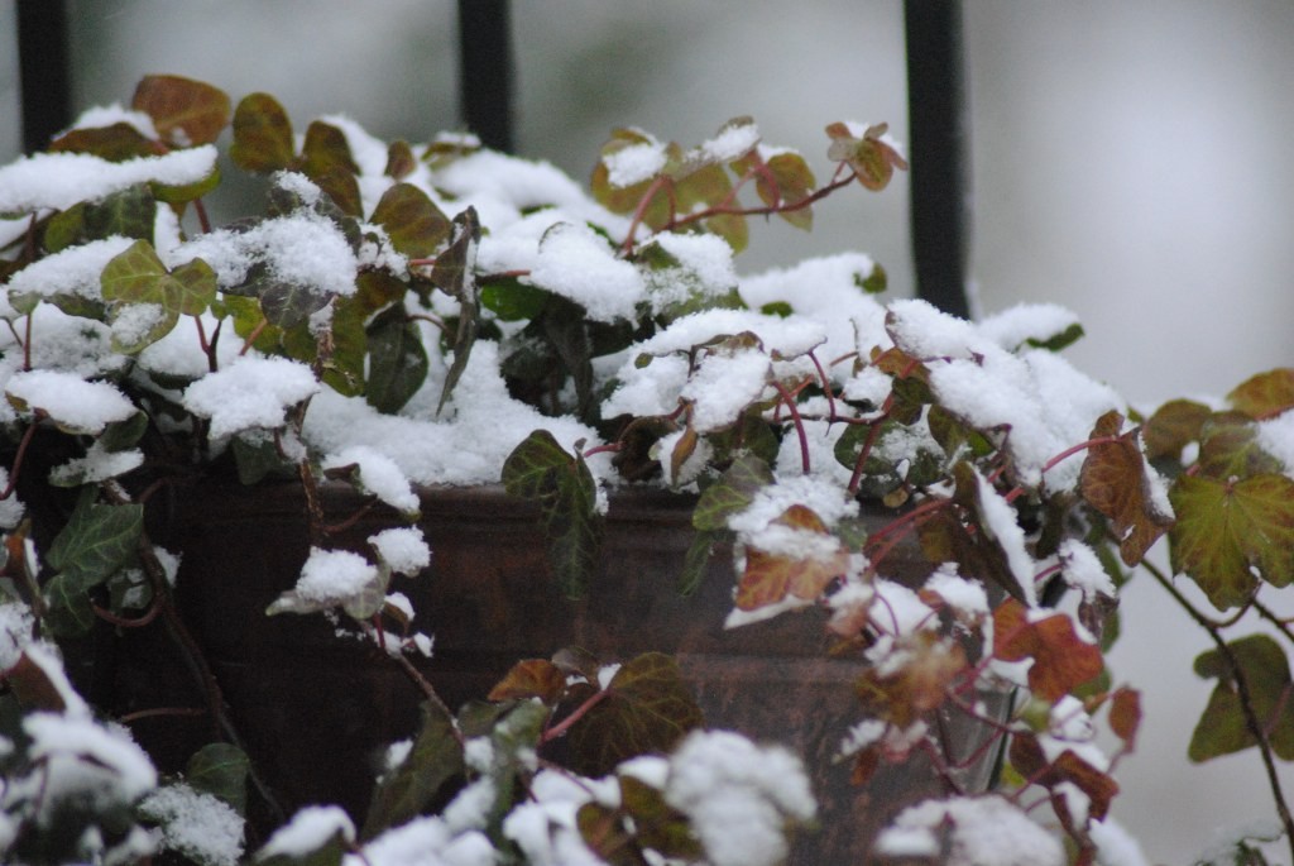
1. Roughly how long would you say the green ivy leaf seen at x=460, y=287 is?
7.1 cm
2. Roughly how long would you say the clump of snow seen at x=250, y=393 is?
4.4 cm
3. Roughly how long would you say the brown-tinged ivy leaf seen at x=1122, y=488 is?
4.8 cm
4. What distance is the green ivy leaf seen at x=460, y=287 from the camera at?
58.9 cm
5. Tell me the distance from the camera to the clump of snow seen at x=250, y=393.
55.8 cm
